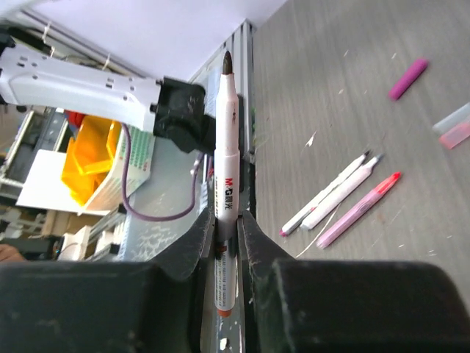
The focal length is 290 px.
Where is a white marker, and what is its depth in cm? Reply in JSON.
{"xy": [228, 154], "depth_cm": 12.0}
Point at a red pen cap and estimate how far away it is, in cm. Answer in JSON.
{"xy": [384, 187], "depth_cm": 26.4}
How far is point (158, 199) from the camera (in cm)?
67.0
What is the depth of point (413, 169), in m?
0.255
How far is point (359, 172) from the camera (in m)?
0.287
